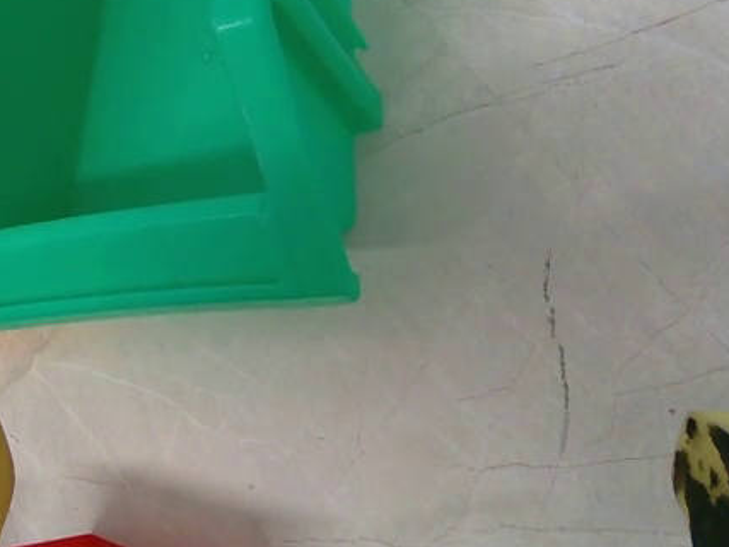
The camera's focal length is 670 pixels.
wrist camera: gripper needs up or down to point at the green bin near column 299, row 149?
=> up
How far ahead, along the approach direction, is the green bin from the gripper fingers in millimeters? A rough figure will do.
=> 52
lateral delta fingertips to the green bin
(Unit: millimeters) A rough figure will do.
=> left 8
